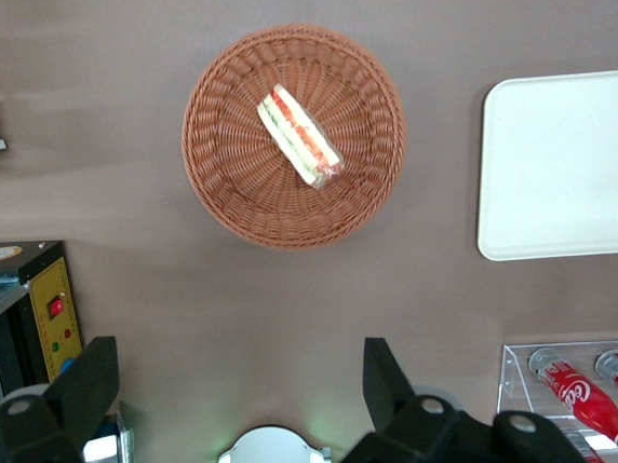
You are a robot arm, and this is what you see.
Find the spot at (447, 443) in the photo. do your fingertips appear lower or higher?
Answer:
The fingertips are higher in the photo.
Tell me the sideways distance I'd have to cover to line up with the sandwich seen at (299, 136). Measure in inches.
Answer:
Just about 1.7in to the right.
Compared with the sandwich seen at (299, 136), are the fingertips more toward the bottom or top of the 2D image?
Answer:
The fingertips are closer to the bottom edge than the sandwich seen at (299, 136).
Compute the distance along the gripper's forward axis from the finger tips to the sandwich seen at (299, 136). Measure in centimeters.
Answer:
36.5cm forward.
